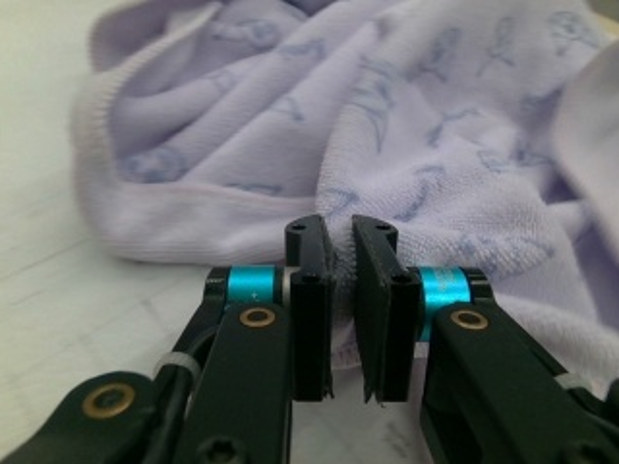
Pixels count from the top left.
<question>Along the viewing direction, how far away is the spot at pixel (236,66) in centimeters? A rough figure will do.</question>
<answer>17 cm</answer>
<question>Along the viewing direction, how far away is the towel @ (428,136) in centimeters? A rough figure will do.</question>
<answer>17 cm</answer>
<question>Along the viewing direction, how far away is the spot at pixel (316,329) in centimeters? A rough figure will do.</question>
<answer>8 cm</answer>
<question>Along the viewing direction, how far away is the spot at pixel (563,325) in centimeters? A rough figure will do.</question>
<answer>10 cm</answer>
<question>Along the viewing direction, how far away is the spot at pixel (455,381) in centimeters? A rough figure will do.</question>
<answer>6 cm</answer>
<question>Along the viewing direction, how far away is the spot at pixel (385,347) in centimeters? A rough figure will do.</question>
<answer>8 cm</answer>
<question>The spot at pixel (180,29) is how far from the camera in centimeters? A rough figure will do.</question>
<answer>16 cm</answer>
